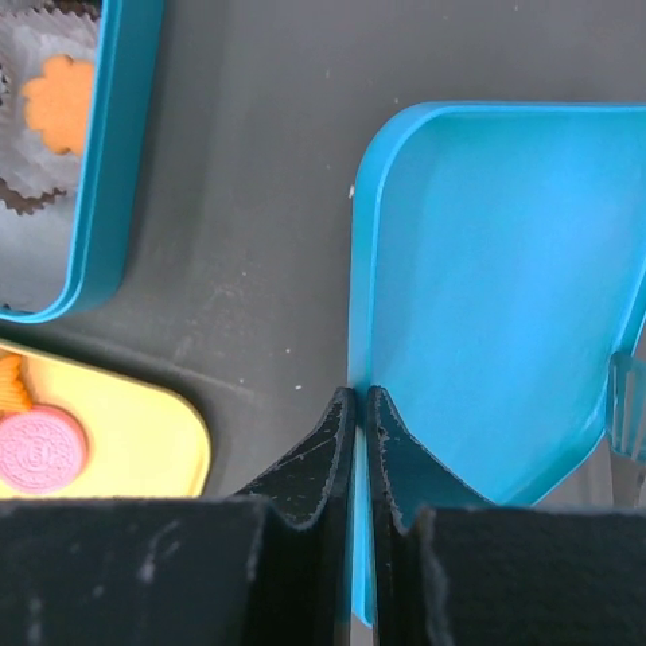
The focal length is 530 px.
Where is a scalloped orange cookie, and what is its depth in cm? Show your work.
Pixel: (58, 97)
Opposite edges: (49, 148), (61, 55)
Apparent span = √((61 − 49)² + (148 − 55)²) = 94 px
Physical span ≈ 4.1 cm
Distance = focal length × physical span / apparent span = 530 × 4.1 / 94 = 23.1 cm
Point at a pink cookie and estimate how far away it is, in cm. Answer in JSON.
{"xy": [37, 450], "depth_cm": 26.0}
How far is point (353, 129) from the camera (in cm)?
27.0
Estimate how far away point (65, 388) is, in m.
0.264
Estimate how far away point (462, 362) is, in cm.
18.8
